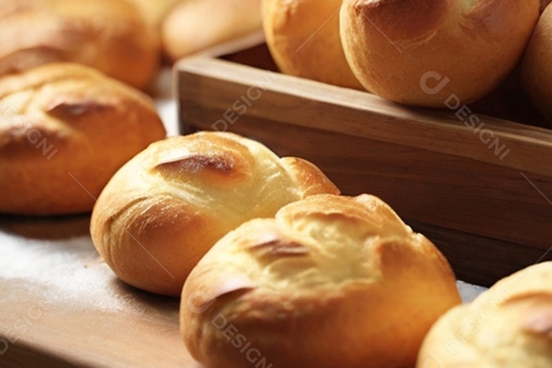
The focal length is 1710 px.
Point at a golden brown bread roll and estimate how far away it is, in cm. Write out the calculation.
Pixel: (317, 298)
Endpoints: (181, 323), (452, 277)
Size in the image = sqrt((452 - 181)^2 + (323 - 277)^2) = 275 px
True size: about 10.0 cm
Depth = focal length * true size / size in the image = 1710 * 10.0 / 275 = 62.2 cm
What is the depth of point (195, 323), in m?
0.627
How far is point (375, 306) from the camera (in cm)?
61.4
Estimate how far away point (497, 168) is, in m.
0.699
